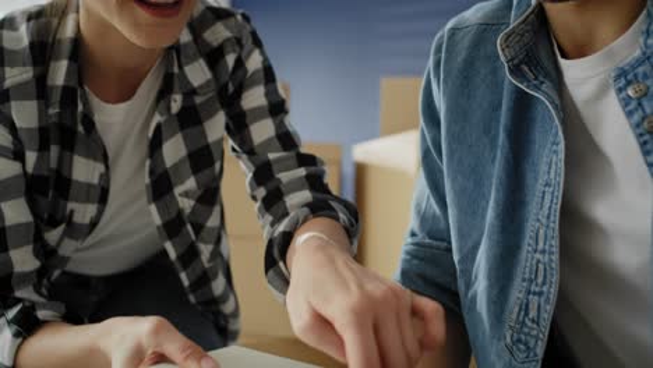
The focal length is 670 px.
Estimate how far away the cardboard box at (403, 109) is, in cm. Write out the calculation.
Edge pixels: (400, 76), (400, 132)
Real size ≈ 14.3 cm
Apparent size = 132 − 76 = 56 px
Distance from the camera = focal length × real size ÷ apparent size = 670 × 14.3 ÷ 56 = 171.1 cm
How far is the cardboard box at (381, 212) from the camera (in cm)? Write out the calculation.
Edge pixels: (388, 134), (388, 277)
Real size ≈ 30.1 cm
Apparent size = 277 − 134 = 143 px
Distance from the camera = focal length × real size ÷ apparent size = 670 × 30.1 ÷ 143 = 141.0 cm
